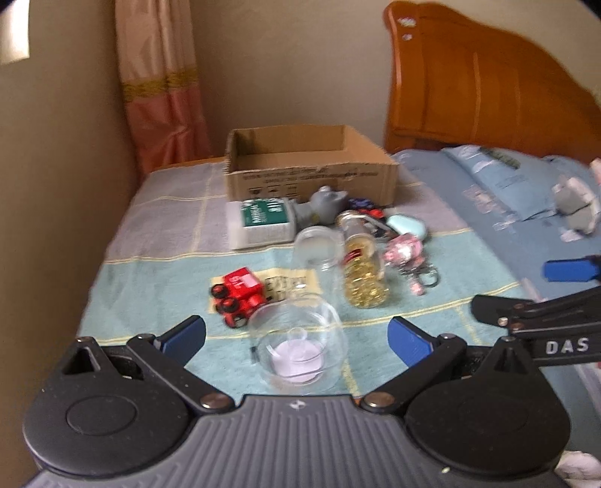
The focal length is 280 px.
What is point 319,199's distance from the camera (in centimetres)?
36.0

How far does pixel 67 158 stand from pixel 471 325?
787mm

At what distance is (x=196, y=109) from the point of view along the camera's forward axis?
2.587 feet

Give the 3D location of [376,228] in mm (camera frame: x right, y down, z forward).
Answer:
(104, -31, 355)

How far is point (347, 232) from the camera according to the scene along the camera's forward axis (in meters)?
0.33

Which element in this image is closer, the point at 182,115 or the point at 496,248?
the point at 496,248

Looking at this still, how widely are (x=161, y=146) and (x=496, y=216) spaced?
1.00 meters

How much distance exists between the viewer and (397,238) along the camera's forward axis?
1.078ft

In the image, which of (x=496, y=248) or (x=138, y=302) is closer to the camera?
(x=138, y=302)

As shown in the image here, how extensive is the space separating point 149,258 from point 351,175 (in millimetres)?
300

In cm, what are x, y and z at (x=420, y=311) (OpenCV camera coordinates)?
(13.3, 6.4, 27.7)

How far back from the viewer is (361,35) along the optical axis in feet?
2.70

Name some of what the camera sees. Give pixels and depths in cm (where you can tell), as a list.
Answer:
- mint case (408, 227): 36.0 cm
- empty clear jar (316, 246)
- grey figurine (321, 207): 35.9 cm
- white-green bottle (263, 222): 33.4 cm
- pink keychain (408, 259): 32.0 cm
- red toy train (240, 297): 26.0 cm

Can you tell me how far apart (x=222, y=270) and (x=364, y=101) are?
39.48 inches

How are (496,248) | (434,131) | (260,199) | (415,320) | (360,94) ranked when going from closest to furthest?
(415,320), (260,199), (496,248), (434,131), (360,94)

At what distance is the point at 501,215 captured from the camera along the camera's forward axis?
0.63 m

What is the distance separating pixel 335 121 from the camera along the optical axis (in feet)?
3.48

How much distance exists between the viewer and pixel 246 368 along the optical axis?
23.0 cm
